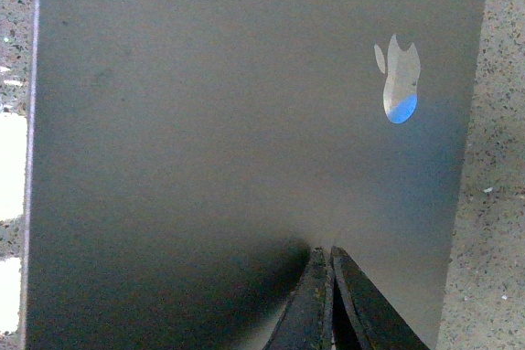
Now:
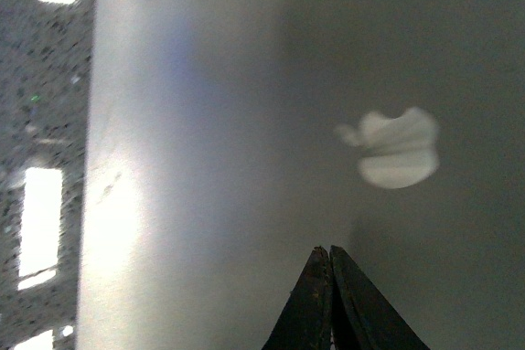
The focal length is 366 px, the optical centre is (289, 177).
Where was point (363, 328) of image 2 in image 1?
on the gripper
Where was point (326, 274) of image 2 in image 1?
on the gripper
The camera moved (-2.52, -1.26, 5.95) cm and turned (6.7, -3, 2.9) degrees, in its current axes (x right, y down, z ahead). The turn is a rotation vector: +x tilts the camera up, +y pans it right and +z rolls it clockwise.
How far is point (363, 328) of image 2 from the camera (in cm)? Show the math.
In image 1: it moves with the camera, so can't triangulate
Depth ~ 6.9 cm
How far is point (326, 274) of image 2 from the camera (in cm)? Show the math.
In image 1: it moves with the camera, so can't triangulate
Depth ~ 8.5 cm
